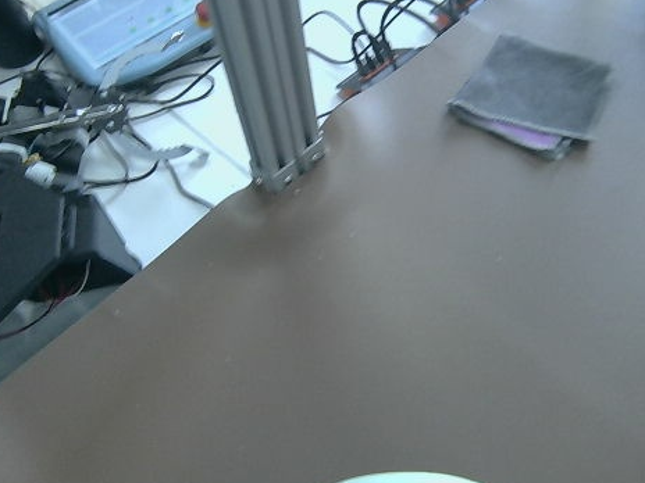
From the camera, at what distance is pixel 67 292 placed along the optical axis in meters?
0.598

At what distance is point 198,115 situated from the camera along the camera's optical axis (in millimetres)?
839

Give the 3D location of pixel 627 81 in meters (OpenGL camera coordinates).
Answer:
(0.321, 0.169, -0.661)

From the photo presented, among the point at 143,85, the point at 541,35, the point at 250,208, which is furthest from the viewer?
the point at 143,85

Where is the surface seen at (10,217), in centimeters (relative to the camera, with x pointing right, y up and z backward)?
(-28.7, 2.3, -61.3)

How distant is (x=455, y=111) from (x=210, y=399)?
1.206 feet

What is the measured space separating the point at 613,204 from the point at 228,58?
0.358 metres

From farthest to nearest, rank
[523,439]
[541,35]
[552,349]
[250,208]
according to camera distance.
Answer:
[541,35] → [250,208] → [552,349] → [523,439]

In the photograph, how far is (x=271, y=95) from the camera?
530mm

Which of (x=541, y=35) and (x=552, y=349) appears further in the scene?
(x=541, y=35)

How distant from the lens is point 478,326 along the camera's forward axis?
0.513 meters

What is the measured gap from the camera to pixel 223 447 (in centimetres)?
47.9

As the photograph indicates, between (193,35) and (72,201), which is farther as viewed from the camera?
(193,35)

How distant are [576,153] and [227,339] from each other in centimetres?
37.0

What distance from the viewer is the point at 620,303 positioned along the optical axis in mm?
511

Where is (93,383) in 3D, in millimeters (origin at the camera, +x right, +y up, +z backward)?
(-179, -112, -522)

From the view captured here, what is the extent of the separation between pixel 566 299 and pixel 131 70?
0.627m

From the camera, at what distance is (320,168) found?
0.632 m

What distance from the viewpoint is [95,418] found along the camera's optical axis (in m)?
0.504

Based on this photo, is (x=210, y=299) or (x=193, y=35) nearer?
(x=210, y=299)

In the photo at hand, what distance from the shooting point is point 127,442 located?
0.490m

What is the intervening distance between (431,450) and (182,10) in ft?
2.400

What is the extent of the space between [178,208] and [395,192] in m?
0.274
